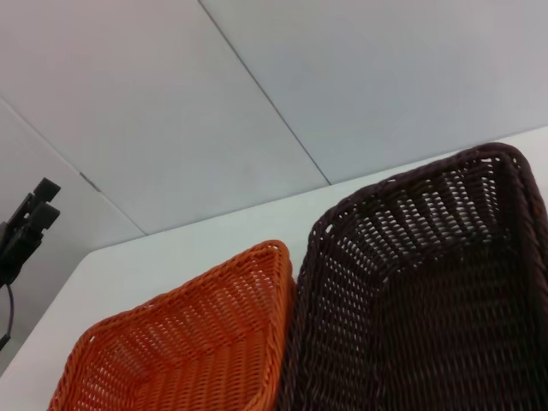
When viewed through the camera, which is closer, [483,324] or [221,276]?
[483,324]

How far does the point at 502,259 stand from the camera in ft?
1.493

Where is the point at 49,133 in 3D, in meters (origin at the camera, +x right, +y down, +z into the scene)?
(-0.360, -0.115, 0.816)

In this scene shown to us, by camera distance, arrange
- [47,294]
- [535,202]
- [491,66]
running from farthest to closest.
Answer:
[47,294] > [491,66] > [535,202]

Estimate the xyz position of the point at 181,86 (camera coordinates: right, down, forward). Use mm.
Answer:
(-127, -154, 670)

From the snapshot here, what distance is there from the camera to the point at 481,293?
44.2cm

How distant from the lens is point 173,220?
2.935 ft

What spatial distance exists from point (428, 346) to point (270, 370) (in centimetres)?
13.6

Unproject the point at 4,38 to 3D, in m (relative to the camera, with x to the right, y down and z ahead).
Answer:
(-0.367, -0.225, 0.697)

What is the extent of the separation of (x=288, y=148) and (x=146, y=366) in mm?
326

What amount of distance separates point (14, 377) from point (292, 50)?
686 mm

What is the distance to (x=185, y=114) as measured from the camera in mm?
703

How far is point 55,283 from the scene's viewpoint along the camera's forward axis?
121.6 cm

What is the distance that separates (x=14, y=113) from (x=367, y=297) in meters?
0.623

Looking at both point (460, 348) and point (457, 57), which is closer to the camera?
point (460, 348)

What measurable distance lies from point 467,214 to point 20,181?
2.602 feet

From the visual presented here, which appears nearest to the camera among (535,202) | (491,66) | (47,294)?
(535,202)

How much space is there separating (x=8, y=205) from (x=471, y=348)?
0.911 m

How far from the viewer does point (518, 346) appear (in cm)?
39.2

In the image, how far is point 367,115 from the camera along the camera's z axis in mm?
619

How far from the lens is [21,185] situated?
947 mm

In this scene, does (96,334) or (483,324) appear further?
(96,334)

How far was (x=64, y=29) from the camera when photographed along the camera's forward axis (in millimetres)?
657
